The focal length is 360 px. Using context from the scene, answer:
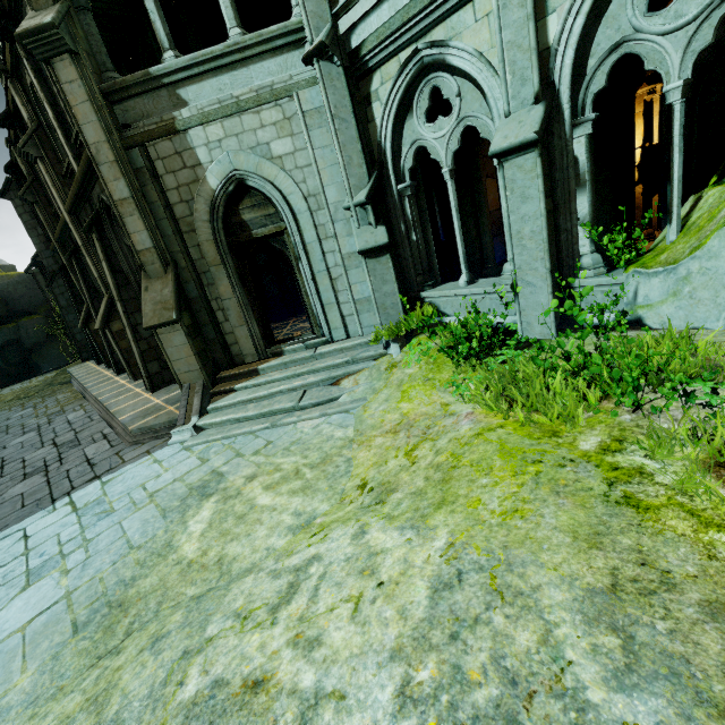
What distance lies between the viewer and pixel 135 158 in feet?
24.0

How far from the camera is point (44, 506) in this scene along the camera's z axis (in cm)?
634

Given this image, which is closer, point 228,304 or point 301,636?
point 301,636

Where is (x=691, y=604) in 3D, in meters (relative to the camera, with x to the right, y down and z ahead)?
(1.74, 1.28, 1.91)

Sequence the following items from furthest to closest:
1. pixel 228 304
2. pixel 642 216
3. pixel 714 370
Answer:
pixel 642 216, pixel 228 304, pixel 714 370

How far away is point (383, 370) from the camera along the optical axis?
725cm

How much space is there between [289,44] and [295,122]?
1.33m

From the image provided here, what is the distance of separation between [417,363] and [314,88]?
18.3 feet

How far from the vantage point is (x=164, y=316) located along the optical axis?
24.7 feet

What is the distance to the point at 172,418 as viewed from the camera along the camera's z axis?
26.0 ft

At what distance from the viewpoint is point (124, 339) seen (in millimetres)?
11953

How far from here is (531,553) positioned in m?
2.41

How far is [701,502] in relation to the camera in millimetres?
2430

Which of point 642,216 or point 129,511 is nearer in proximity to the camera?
point 129,511

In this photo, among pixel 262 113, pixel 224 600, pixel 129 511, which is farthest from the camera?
pixel 262 113

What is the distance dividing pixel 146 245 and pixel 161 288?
0.92 metres

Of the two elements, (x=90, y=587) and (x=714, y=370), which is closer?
(x=714, y=370)

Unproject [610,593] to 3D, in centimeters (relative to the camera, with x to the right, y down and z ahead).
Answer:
(141, 131, 206)

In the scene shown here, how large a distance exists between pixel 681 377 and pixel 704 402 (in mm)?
519

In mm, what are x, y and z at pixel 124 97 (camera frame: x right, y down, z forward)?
(-4674, -5185, 7105)

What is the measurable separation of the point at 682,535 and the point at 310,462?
14.0 feet

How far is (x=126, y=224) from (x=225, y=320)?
106 inches

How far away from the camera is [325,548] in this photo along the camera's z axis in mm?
3477
